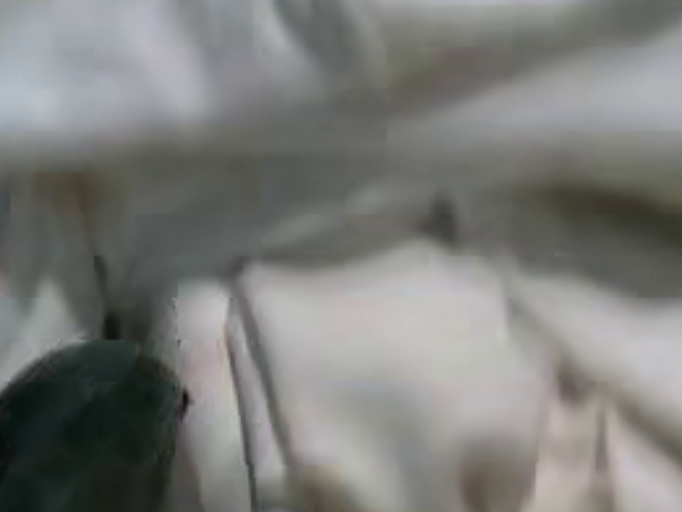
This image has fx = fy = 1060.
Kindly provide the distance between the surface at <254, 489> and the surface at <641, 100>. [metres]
0.087 metres
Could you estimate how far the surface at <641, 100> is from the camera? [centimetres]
16.7 centimetres
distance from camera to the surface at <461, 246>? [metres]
0.180 metres
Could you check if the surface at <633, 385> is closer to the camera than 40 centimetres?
Yes
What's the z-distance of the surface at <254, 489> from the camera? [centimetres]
16.6 centimetres
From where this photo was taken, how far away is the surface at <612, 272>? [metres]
0.181 metres
